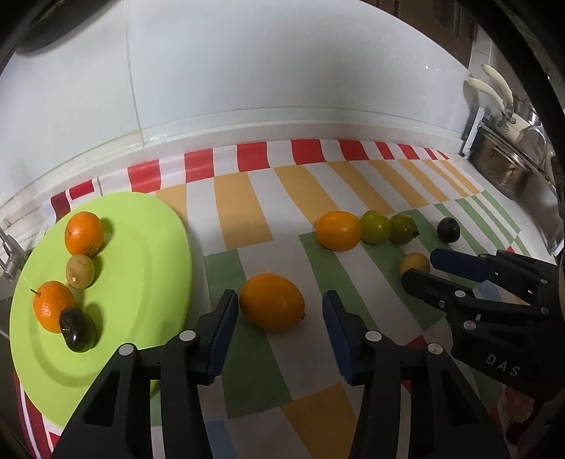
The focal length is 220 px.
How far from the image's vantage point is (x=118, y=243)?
6.02 inches

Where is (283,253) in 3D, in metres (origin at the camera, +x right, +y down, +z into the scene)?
(0.003, 0.010, 0.166)

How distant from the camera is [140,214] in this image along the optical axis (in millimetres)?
163

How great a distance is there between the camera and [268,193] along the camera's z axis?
21.5cm

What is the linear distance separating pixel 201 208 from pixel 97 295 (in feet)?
0.407

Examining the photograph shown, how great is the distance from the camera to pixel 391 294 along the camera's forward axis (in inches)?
5.70

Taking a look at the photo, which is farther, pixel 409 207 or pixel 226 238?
pixel 409 207

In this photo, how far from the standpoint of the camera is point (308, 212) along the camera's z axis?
199 mm

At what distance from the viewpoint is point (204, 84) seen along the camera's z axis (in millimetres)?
188

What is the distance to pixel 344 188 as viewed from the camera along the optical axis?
23.0cm

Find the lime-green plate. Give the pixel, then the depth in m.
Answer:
(148,247), 0.147 m

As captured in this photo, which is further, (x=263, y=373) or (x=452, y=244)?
(x=452, y=244)

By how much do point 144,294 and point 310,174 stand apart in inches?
8.24

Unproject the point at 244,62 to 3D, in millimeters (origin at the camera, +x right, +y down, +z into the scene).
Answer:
(-41, -201, 183)

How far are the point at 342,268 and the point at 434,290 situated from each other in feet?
0.236

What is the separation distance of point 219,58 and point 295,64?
3.64 inches

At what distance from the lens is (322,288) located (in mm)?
147

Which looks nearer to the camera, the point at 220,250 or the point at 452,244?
the point at 220,250
